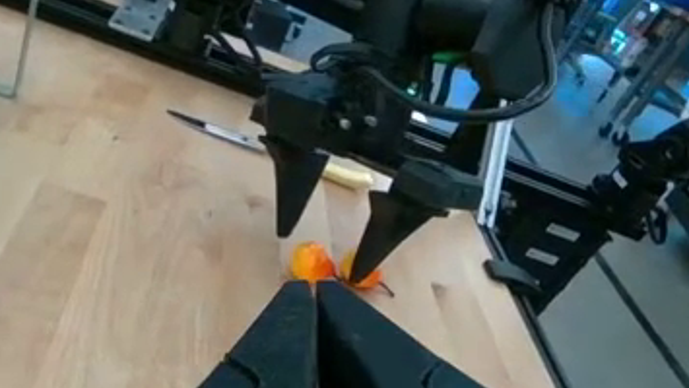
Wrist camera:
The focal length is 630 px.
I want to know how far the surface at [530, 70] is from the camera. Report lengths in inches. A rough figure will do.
The depth is 15in.
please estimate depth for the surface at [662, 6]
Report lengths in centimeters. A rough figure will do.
It's roughly 443cm from the lens.
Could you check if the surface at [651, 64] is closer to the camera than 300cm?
no
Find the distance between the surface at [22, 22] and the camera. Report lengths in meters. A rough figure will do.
Around 0.61m.
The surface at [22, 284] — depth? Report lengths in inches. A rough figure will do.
It's 14in away.
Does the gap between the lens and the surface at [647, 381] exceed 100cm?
yes
